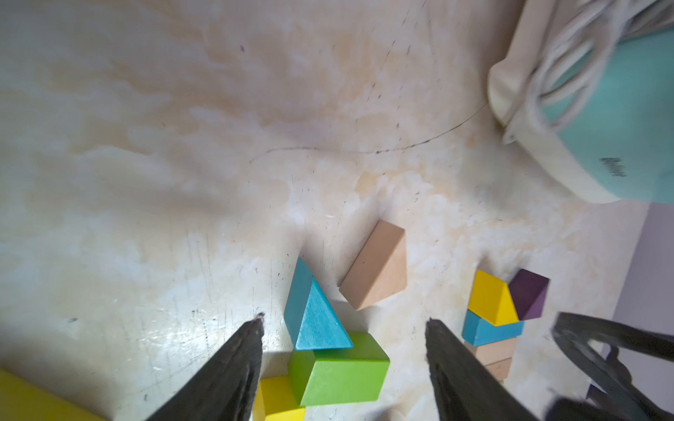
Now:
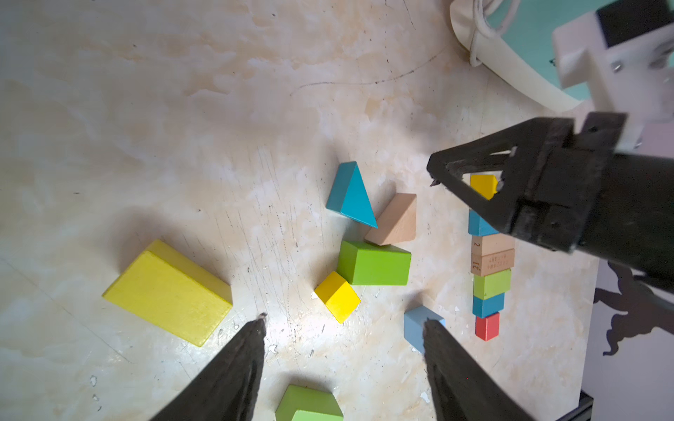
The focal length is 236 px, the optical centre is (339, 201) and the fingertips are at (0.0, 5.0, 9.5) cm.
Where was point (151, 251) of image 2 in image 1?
out of view
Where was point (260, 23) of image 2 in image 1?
[218, 58]
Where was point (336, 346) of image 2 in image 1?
out of view
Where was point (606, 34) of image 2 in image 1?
out of view
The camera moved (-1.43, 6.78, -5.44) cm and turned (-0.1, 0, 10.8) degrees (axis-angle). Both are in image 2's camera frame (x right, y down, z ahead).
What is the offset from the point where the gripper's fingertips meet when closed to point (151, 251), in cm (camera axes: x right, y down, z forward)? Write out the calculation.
In image 1: out of view, so can't triangulate
Estimated depth ~ 13.1 cm
Right of the camera ~ -10.5 cm
Down from the camera ~ 2.6 cm
From the fingertips = (right, down, depth) - fingertips = (-10.5, 2.6, 13.1) - (0.0, 5.0, 9.5) = (-10.5, -2.4, 3.6) cm
Between the fingers? no
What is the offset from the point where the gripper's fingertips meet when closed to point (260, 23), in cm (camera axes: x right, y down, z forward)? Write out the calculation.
In image 1: (218, 58)
Lens distortion: small
Without the rotation = (218, 58) rotated by (0.1, 0, -10.8) degrees = (193, 83)
Shift in x = 193 - 260 = -67 px
Pixels from centre = 193 - 339 = -146 px
Depth = (focal length * move right - pixels from centre * move ahead) / shift = (236 * (-1.43) - (-146) * (-5.44)) / (-67) = (-337.48 - 794.24) / (-67) = -1131.72 / (-67) = 16.9 cm
Right of the camera ~ -5.7 cm
Down from the camera ~ -12.0 cm
From the fingertips = (right, down, depth) - fingertips = (-5.7, -12.0, 16.9) - (0.0, 5.0, 9.5) = (-5.7, -17.0, 7.4) cm
Between the fingers? no
